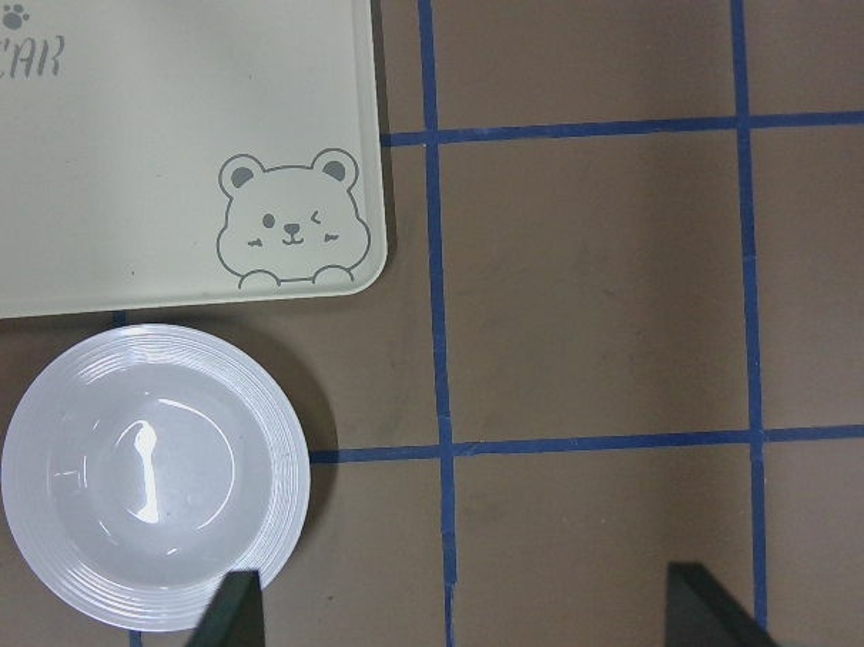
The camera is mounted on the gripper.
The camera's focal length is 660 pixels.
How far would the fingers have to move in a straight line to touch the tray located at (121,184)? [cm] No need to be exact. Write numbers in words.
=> forty-five centimetres
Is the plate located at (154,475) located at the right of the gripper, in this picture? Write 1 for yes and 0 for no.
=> 0
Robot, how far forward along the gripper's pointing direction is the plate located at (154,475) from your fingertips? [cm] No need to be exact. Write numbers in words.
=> thirty-four centimetres
